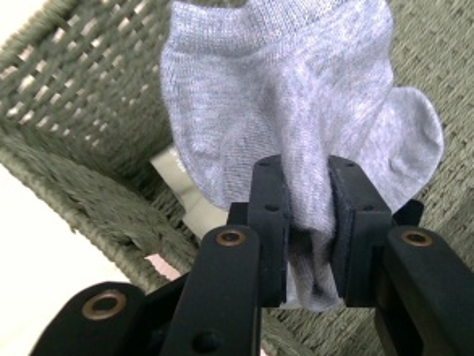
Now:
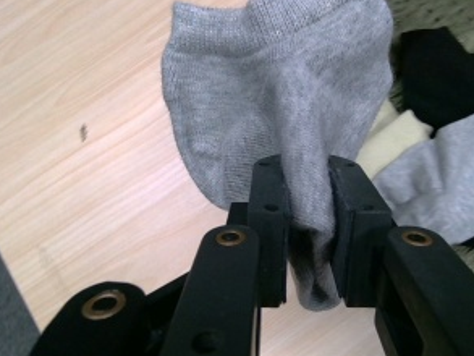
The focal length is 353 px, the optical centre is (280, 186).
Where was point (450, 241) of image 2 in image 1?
hidden
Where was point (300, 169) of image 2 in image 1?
moved
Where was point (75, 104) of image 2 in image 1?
out of view
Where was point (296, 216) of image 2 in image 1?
moved
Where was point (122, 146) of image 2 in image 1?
out of view
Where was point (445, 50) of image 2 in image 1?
hidden
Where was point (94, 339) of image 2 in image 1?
on the gripper
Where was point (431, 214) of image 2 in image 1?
hidden
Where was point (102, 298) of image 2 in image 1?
on the gripper
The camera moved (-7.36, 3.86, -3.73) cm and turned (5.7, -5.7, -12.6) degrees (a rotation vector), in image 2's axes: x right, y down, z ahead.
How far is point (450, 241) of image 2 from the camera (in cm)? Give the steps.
In image 1: hidden, so can't triangulate
Depth by eye ≈ 23.2 cm
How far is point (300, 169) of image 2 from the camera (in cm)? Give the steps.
In image 1: it moved, so can't triangulate
Depth by eye ≈ 9.4 cm
